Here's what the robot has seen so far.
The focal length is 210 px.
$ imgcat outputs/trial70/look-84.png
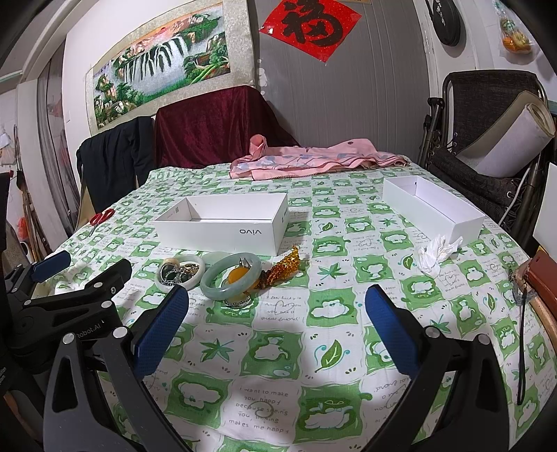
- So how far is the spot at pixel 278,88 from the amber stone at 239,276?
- Roughly 855 millimeters in a straight line.
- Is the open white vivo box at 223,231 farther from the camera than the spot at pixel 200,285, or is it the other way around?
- Looks like the open white vivo box at 223,231.
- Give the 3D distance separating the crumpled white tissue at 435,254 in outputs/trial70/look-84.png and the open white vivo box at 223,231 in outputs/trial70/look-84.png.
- The distance is about 262 millimeters.
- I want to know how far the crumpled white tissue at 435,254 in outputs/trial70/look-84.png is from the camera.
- It's about 202 millimeters away.
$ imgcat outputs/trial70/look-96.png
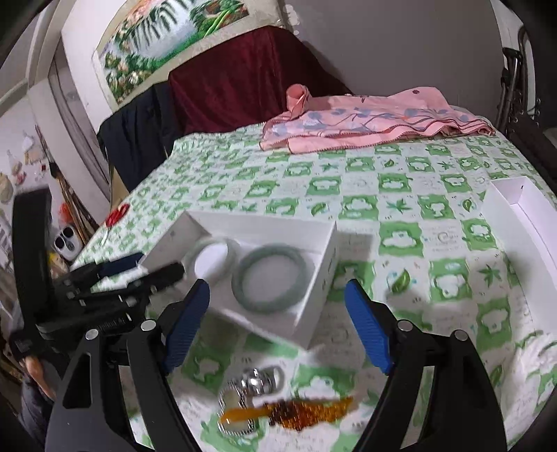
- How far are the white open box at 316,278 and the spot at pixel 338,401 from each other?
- Just about 90 millimeters.
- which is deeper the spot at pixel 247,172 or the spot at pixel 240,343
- The more distant is the spot at pixel 247,172.
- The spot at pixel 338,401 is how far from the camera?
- Its depth is about 103 millimeters.
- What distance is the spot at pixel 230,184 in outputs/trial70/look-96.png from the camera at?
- About 349 millimeters.
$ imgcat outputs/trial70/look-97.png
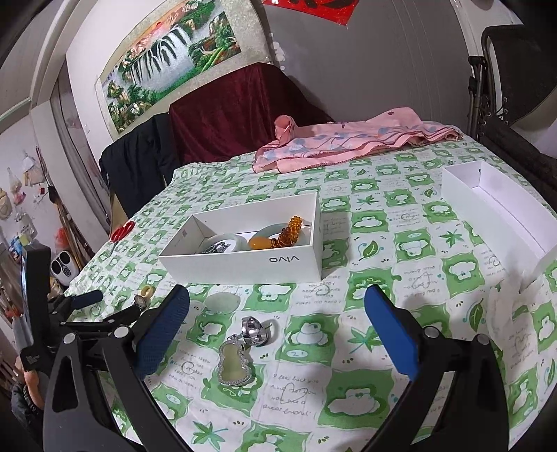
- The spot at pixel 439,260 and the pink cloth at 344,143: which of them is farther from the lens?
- My answer is the pink cloth at 344,143.
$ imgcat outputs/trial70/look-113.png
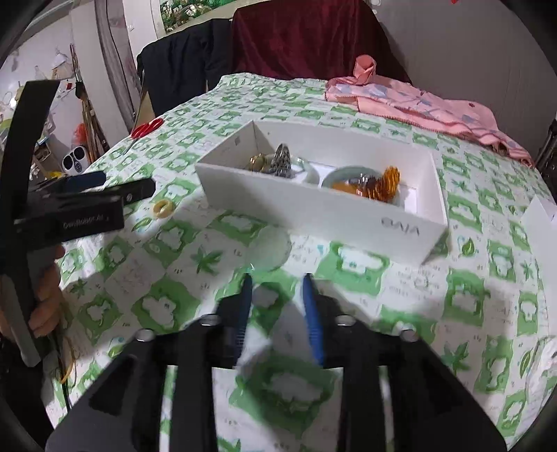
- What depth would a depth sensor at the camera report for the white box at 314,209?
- The camera is 136 millimeters from the white box at 314,209.
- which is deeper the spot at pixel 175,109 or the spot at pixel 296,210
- the spot at pixel 175,109
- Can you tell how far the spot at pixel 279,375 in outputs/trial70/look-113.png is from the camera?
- Somewhere near 95 millimeters.
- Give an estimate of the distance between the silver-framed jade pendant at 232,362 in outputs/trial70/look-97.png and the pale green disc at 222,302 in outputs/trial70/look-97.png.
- It comes to 73 millimeters.
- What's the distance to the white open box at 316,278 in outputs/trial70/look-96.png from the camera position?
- Approximately 137 millimeters.
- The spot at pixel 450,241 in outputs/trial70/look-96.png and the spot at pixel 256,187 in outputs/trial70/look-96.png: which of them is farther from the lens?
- The spot at pixel 256,187 in outputs/trial70/look-96.png is farther.
